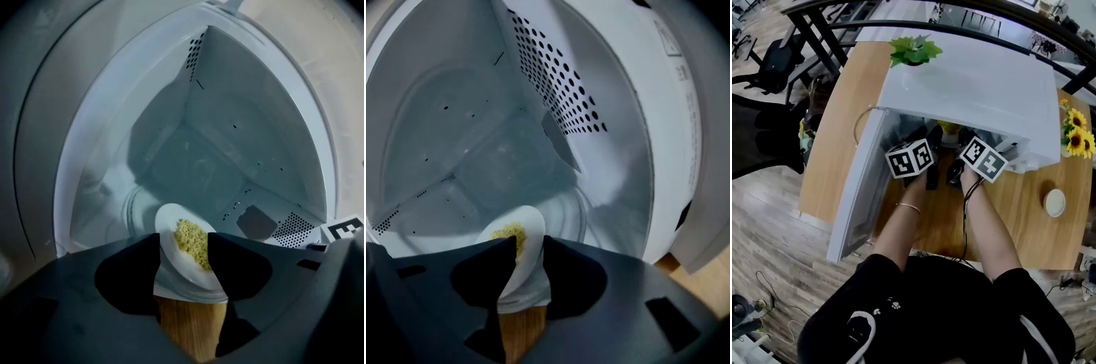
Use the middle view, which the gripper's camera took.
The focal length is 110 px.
Hey, which is nearer the camera, the spot at pixel (473, 150) or the spot at pixel (513, 189)?

The spot at pixel (473, 150)

What's the distance from my viewpoint to the spot at pixel (439, 202)? I need it in centimeters.

18cm

Tell me the distance from the camera to the spot at pixel (506, 139). I need it in centimeters.

23cm

Can you see whether the spot at pixel (495, 202) or the spot at pixel (435, 180) is farther from the camera?

The spot at pixel (495, 202)

What is the depth value of the spot at pixel (435, 233)? I need it in centimeters.

15cm

